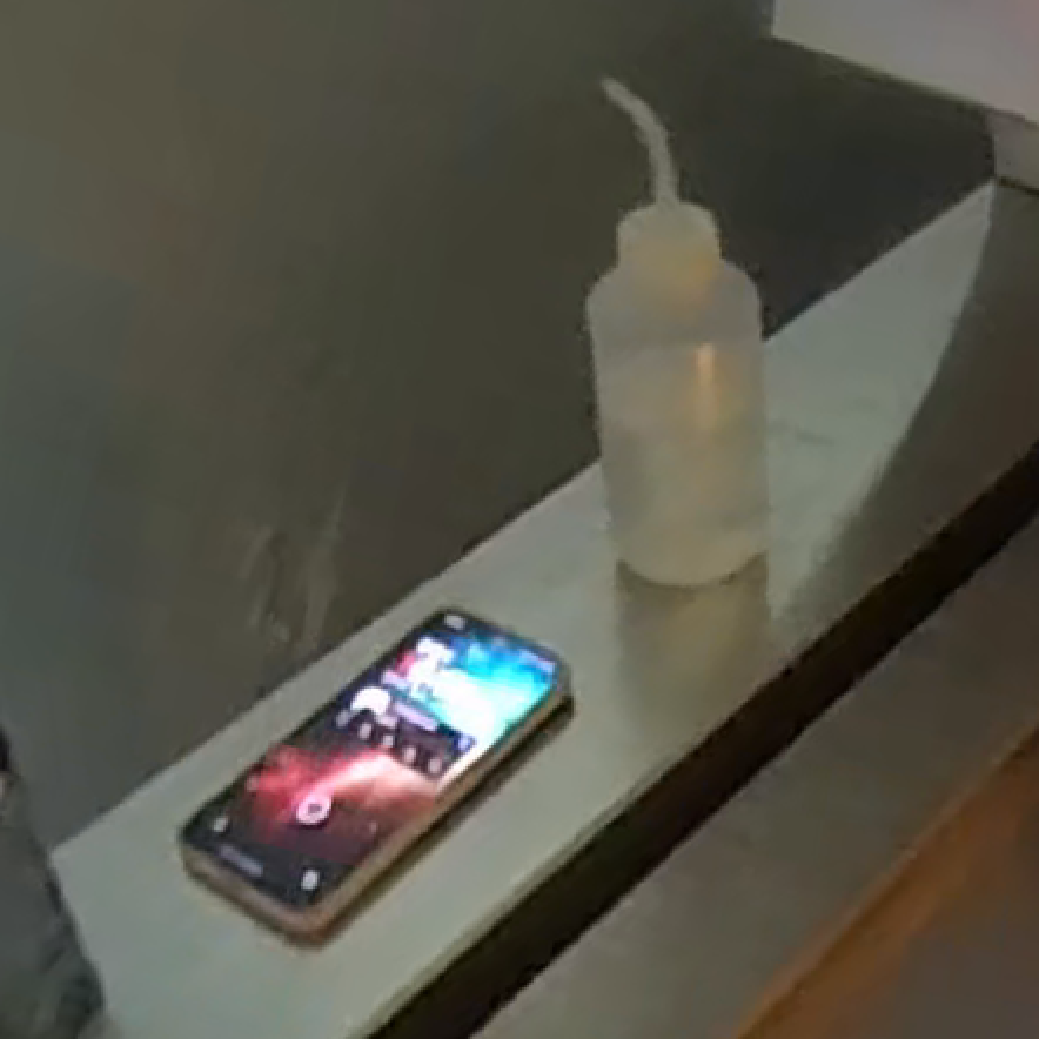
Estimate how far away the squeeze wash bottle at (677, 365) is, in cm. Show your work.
Edge pixels: (642, 98), (651, 584)
Physical size ≈ 20.7 cm
Size in the image = √((651 − 642)² + (584 − 98)²) = 486 px
Focal length ≈ 1870 px
Depth = focal length × physical size ÷ size in the image = 1870 × 20.7 ÷ 486 = 79.6 cm
